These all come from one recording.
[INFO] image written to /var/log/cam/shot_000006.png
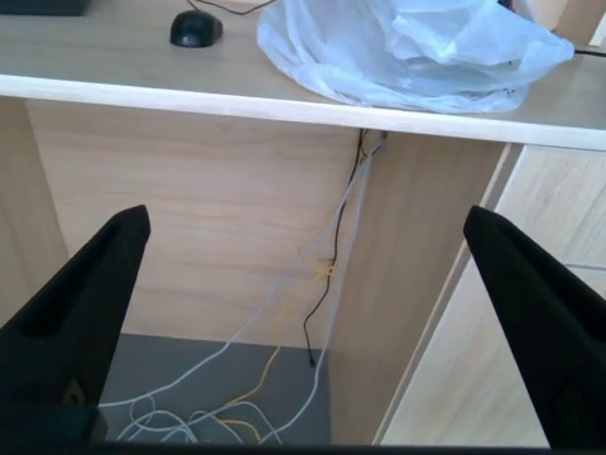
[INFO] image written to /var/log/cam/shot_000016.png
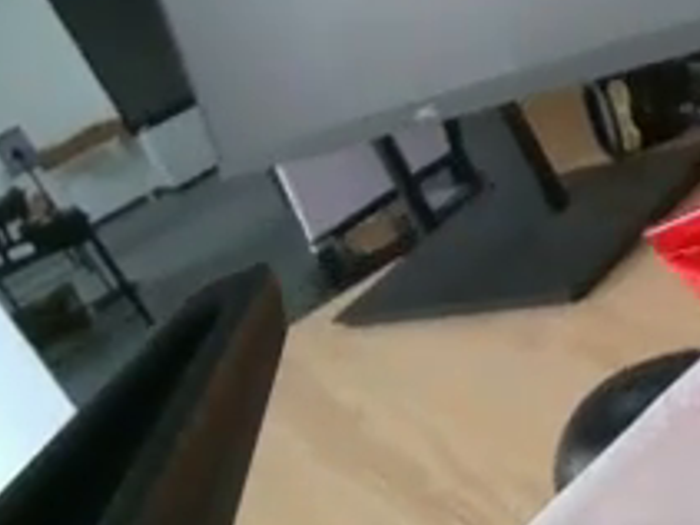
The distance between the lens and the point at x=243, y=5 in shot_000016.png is 78.1 cm.
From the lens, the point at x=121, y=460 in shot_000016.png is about 10.3 cm away.
